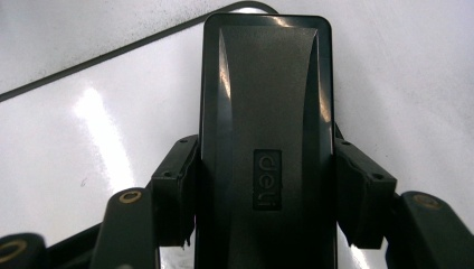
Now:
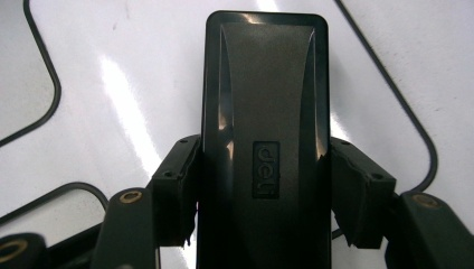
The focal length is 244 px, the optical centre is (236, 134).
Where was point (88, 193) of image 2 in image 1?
out of view
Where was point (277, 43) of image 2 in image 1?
moved
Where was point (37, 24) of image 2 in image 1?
out of view
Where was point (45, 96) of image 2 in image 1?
out of view
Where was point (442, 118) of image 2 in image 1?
out of view
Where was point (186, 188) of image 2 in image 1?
on the gripper
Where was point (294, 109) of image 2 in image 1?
moved
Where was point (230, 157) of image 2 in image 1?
moved
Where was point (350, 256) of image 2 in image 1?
out of view
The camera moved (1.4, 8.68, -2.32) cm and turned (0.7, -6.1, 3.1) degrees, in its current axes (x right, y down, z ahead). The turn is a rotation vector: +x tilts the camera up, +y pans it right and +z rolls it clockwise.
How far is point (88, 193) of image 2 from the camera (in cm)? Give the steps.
Same point in image 1: out of view, so can't triangulate
Depth ≈ 12.9 cm
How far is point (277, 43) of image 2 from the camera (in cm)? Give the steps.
Same point in image 1: it moved, so can't triangulate
Depth ≈ 8.2 cm
